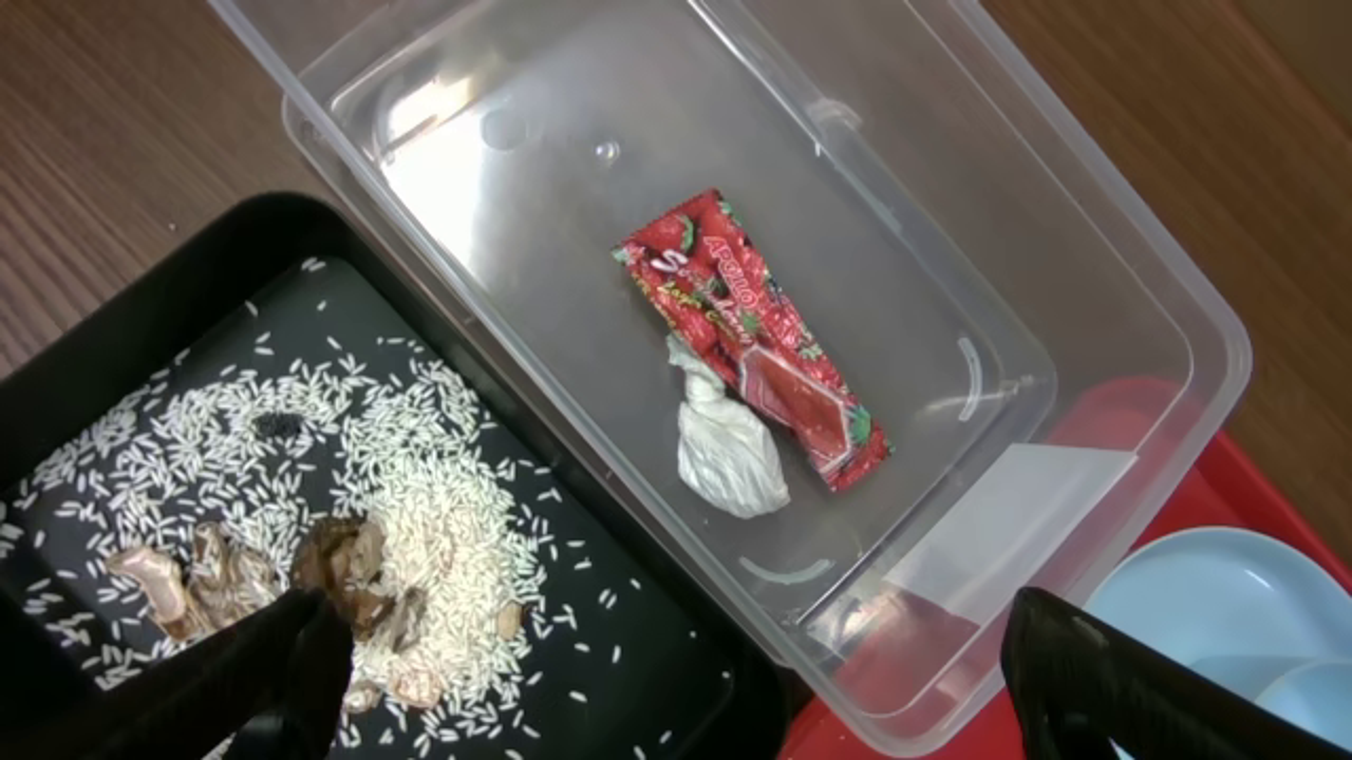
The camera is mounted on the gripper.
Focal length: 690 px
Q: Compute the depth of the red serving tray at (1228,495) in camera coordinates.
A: 12.9 inches.
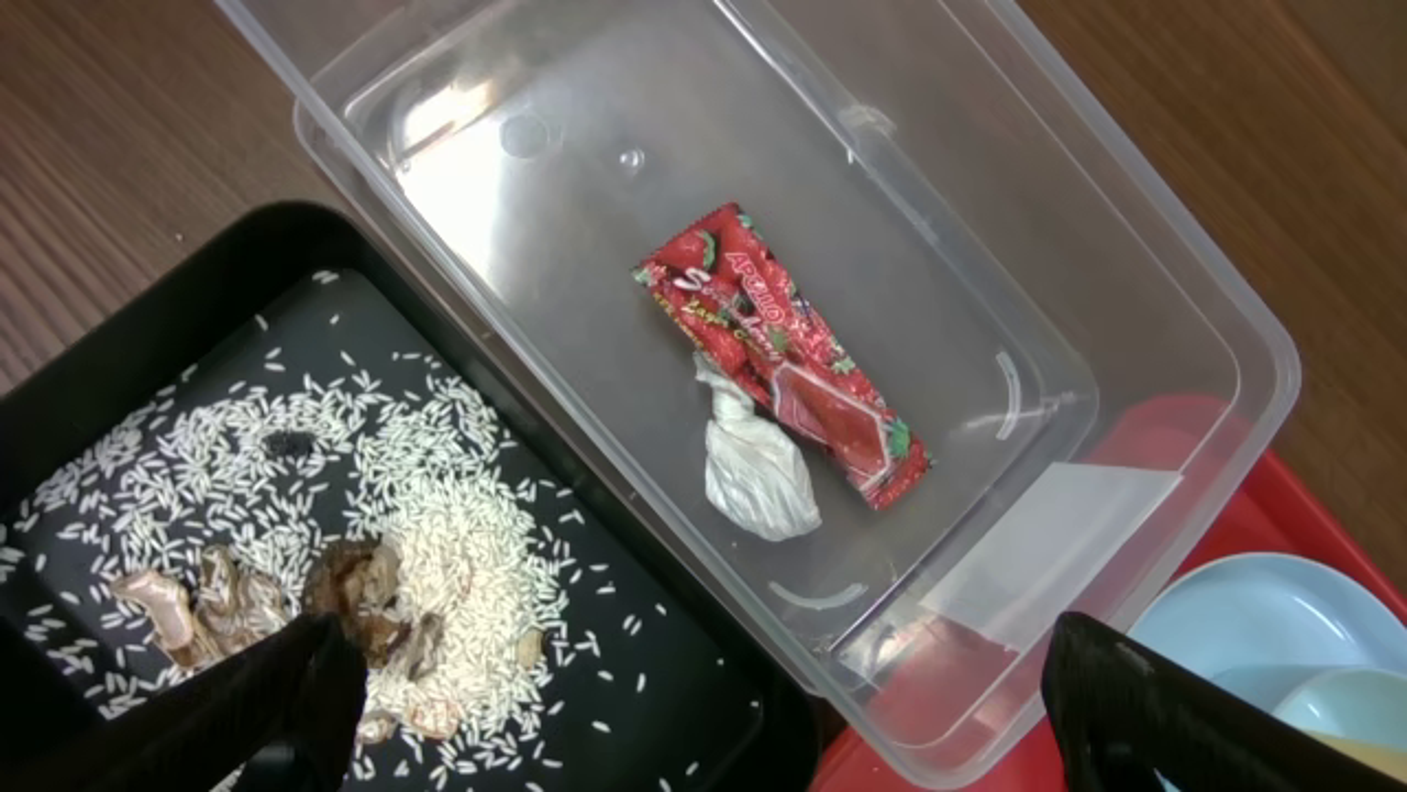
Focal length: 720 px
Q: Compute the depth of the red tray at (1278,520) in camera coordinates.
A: 13.2 inches.
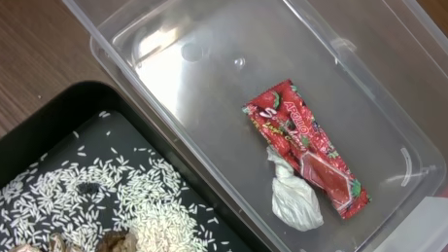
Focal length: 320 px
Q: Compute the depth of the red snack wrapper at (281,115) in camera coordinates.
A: 11.0 inches.
